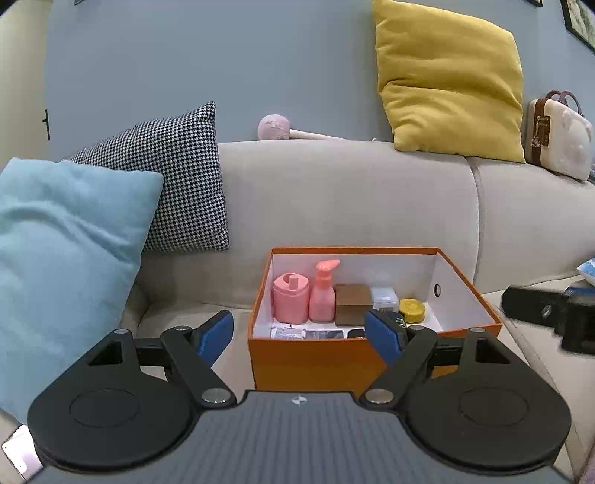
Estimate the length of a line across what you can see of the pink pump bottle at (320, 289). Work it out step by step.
Physical span ≈ 3.6 cm
Edge pixels: (311, 289), (334, 291)
Span in the image = √((334 − 311)² + (291 − 289)²) = 23 px
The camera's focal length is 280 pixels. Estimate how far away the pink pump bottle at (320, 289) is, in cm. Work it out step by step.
Distance from the camera = focal length × physical span / span in the image = 280 × 3.6 / 23 = 43.8 cm
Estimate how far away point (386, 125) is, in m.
0.594
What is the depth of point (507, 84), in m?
0.424
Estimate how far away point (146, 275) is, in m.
0.492
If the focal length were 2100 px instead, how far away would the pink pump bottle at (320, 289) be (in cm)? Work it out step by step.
Distance from the camera = focal length × physical span / span in the image = 2100 × 3.6 / 23 = 328.7 cm
